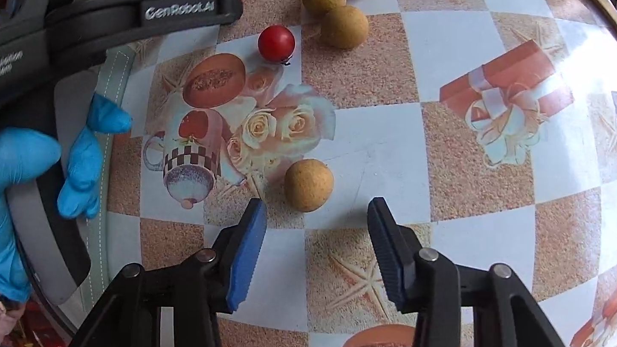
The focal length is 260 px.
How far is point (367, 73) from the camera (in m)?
0.144
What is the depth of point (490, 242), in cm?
10.8
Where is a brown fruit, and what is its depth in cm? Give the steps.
Position in the image: (308, 184)
Endpoints: (308, 158), (308, 212)
Apparent size = 212 - 158 = 54 px
Actual size ≈ 2.5 cm
Distance from the camera = focal length * actual size / apparent size = 260 * 2.5 / 54 = 12.0 cm
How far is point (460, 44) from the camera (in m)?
0.135
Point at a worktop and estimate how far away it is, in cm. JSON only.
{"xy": [471, 53], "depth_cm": 13.2}
